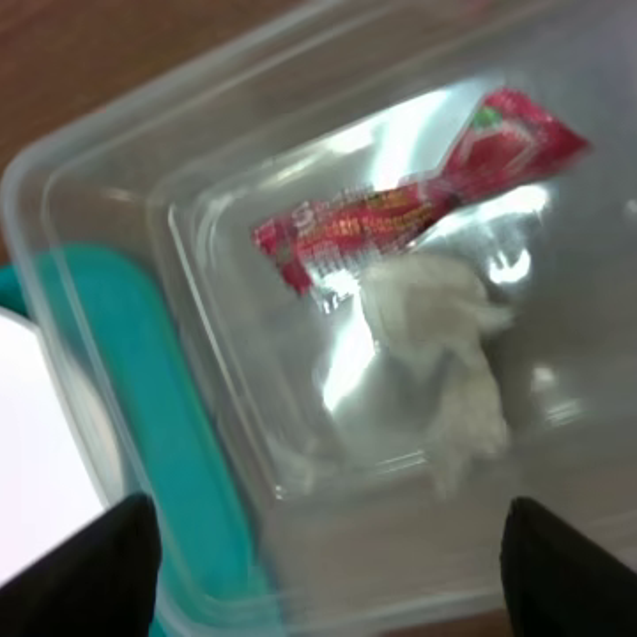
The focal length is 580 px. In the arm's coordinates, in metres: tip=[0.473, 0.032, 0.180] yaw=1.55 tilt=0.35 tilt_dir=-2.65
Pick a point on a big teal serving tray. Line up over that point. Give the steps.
Big teal serving tray: at (114, 291)
Where the gripper would land: (394, 345)
Error right in the image ≈ -0.115 m
Error up in the image ≈ 0.026 m
Image right, in the arm's axes = (cos(yaw), sin(yaw)) = (cos(1.55), sin(1.55)) = (0.021, 1.000)
Image up, in the arm's axes = (-sin(yaw), cos(yaw)) = (-1.000, 0.021)
Move = error right × image right + error up × image up = -0.115 × (0.021, 1.000) + 0.026 × (-1.000, 0.021) = (-0.028, -0.114) m
Target = tip + move = (0.473, 0.032) + (-0.028, -0.114) = (0.445, -0.082) m
Length of the move = √((-0.028)² + (-0.114)²) = 0.117 m
Lined up already (within 0.02 m)? 0.117 ≥ 0.02, so no
